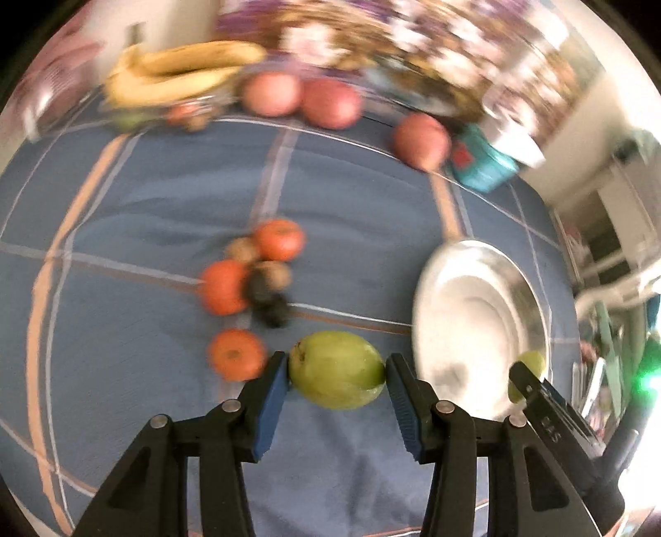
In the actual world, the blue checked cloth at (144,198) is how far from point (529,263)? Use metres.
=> approximately 0.532 metres
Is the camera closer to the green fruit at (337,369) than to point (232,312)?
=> yes
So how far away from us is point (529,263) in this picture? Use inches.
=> approximately 13.0 inches
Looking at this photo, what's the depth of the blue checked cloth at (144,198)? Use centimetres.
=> approximately 18.1 centimetres
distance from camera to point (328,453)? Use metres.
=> approximately 0.164 metres
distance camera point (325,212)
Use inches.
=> approximately 9.1 inches
